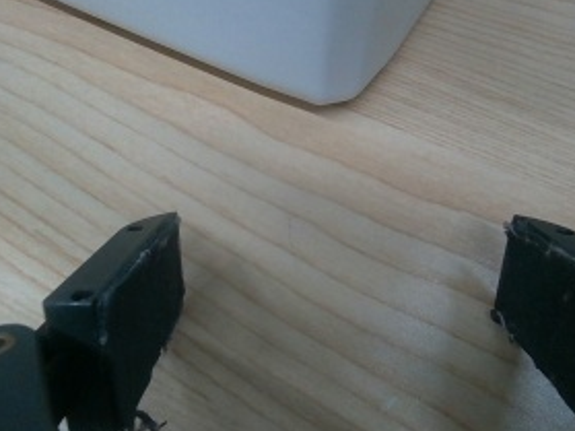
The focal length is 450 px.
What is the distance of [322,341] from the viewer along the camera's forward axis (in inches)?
3.85

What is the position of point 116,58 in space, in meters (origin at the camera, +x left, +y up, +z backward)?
(0.054, 0.050, -0.144)

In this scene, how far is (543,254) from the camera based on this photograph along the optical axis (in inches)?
2.99

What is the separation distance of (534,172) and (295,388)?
0.085 metres

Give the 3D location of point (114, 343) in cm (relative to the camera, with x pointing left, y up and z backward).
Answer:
(2.5, -1.8, -6.3)

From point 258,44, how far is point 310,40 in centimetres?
1.6

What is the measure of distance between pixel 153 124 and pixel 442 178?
0.269ft

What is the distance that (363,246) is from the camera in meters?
0.109

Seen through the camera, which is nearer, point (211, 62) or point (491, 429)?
point (491, 429)

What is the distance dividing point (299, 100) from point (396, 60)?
0.115 ft

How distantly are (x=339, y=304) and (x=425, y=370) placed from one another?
2.3 cm

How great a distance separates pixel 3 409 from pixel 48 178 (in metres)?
0.086

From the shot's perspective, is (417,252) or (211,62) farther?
(211,62)

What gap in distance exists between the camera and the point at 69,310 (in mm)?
61

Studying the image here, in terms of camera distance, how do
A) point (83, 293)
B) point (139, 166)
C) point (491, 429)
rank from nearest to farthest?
point (83, 293) → point (491, 429) → point (139, 166)

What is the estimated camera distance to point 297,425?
0.089 m

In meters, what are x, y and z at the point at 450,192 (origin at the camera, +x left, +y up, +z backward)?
(-0.043, 0.006, -0.116)

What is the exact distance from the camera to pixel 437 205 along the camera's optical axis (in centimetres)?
11.5

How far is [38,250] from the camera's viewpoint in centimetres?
11.0

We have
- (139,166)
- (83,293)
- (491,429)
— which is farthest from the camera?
(139,166)

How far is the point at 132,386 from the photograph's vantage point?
0.225 ft

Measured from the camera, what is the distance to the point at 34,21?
153 mm

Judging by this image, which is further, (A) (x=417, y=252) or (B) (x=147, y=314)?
(A) (x=417, y=252)
